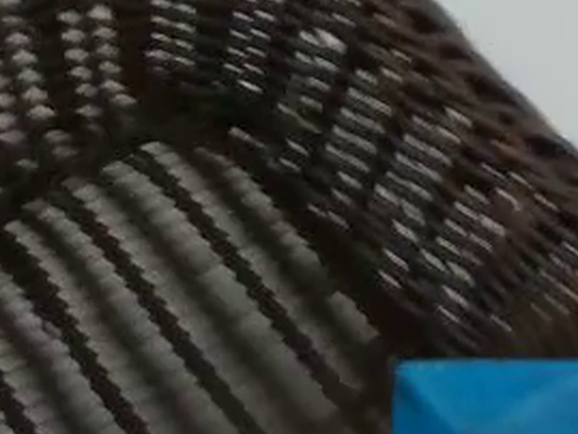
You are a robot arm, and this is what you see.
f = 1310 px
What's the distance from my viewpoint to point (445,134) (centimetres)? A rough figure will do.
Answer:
Estimated at 45 centimetres.
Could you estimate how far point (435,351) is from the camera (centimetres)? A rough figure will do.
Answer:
It's about 48 centimetres away.
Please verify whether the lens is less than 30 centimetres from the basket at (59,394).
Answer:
No
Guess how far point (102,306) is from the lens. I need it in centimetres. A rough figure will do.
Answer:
I'd estimate 49 centimetres.
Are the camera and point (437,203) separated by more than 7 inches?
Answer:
Yes
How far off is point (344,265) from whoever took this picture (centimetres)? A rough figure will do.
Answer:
Its depth is about 50 centimetres.
